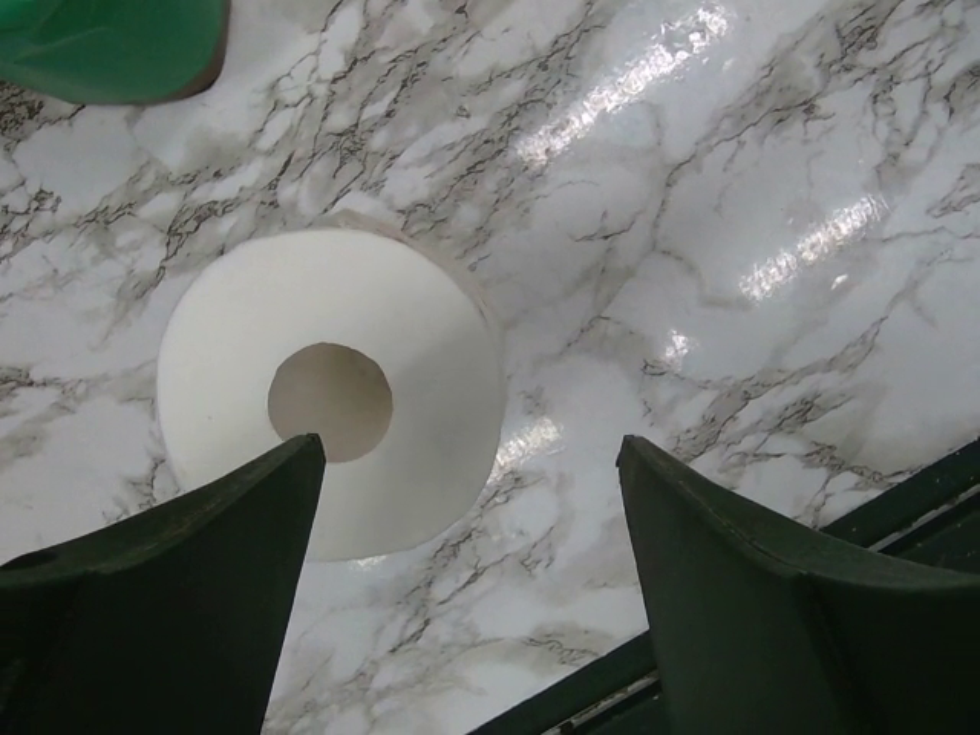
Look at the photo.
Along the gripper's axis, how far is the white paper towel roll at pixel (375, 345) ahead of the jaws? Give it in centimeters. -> roughly 4.0 centimeters
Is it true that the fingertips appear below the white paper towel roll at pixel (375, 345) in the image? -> yes
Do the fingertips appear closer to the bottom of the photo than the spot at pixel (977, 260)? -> yes
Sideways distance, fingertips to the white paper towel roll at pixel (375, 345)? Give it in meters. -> 0.029 meters to the left
